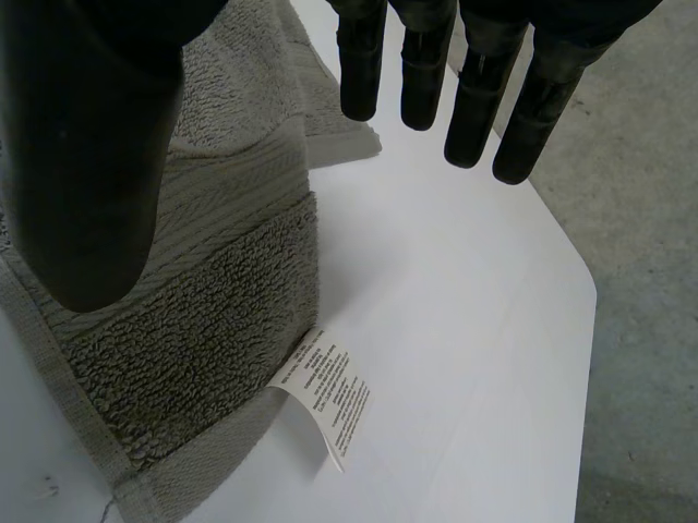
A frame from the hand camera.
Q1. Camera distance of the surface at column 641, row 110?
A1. 54.0 centimeters.

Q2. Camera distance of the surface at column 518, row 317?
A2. 38.1 centimeters.

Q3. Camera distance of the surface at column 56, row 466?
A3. 11.7 centimeters.

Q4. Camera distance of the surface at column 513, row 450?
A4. 28.9 centimeters.

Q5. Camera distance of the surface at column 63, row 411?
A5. 12.2 centimeters.

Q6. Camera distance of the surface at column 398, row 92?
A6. 44.7 centimeters.

